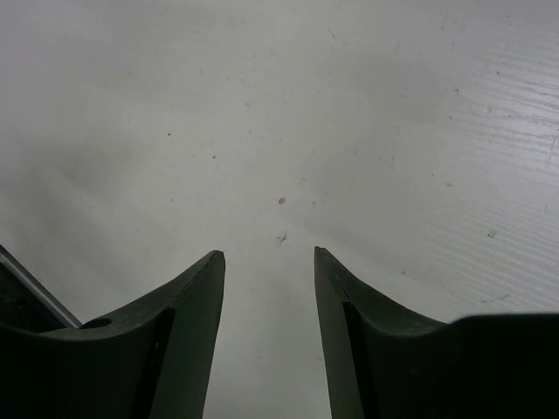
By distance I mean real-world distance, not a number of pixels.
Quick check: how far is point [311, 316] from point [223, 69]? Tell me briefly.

Looks like 198 mm.

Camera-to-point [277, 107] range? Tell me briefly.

Close to 247 mm.

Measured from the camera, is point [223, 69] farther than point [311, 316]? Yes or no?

yes

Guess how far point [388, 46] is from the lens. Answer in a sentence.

The camera is 210 mm from point [388, 46].

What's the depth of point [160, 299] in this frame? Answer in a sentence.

It's about 91 mm away.

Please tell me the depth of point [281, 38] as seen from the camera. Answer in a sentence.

That's 245 mm.

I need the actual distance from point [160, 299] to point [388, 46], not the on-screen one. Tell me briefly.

Best guess: 198 mm.

